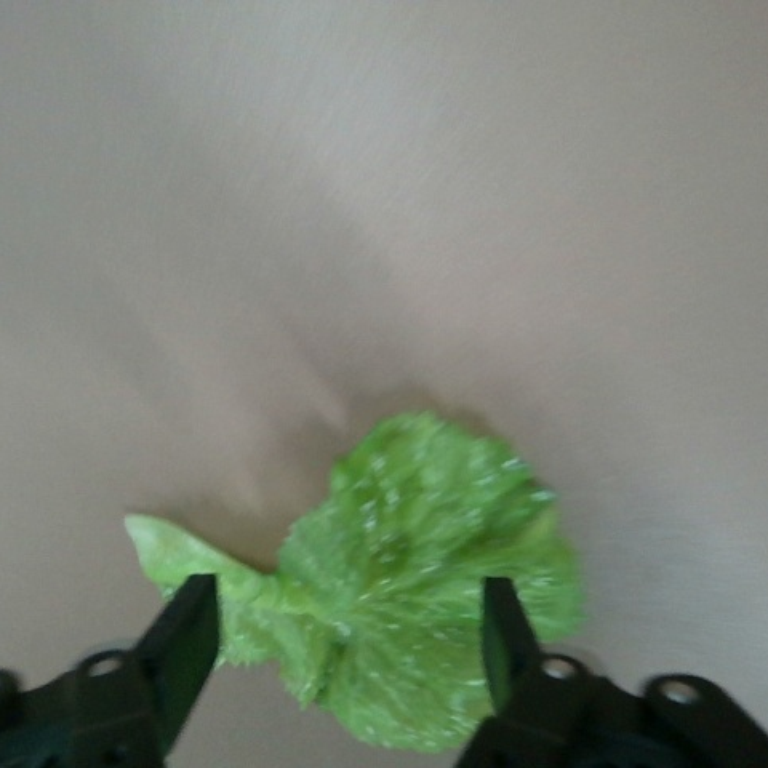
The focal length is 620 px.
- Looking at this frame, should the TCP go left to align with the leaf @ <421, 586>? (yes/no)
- no
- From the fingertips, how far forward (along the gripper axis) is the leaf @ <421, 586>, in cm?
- 6.3 centimeters
